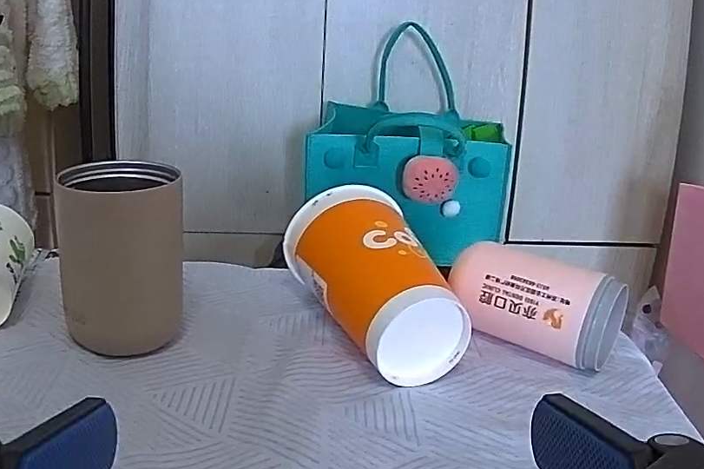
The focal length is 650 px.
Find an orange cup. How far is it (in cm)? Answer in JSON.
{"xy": [373, 283], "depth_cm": 36.6}
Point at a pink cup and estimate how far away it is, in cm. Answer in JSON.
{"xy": [541, 305], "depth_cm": 38.1}
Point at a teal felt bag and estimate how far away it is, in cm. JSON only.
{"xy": [406, 164], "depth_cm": 89.2}
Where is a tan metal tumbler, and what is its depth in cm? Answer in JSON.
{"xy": [120, 257], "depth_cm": 35.0}
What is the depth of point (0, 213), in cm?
42.2
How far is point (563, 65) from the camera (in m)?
1.06
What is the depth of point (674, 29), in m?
1.04
